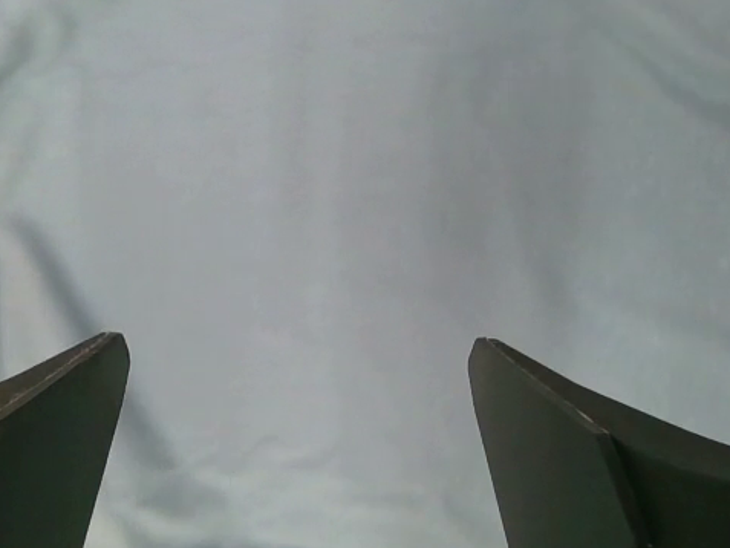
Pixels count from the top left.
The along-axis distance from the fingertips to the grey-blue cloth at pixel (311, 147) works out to 19 cm.
